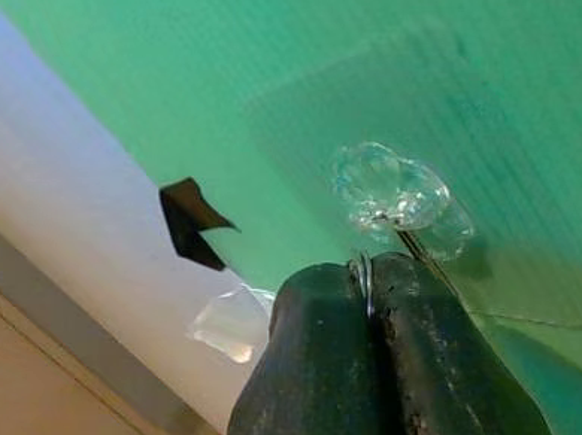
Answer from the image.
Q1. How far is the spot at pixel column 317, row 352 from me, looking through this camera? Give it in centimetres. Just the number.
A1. 6.8

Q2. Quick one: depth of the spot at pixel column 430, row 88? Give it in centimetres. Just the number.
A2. 7.6

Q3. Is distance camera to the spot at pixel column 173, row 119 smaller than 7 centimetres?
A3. No

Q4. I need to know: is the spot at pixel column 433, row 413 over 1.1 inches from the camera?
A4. Yes

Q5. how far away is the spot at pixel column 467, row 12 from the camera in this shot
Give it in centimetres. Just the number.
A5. 6.4

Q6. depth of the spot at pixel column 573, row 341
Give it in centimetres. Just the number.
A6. 9.5

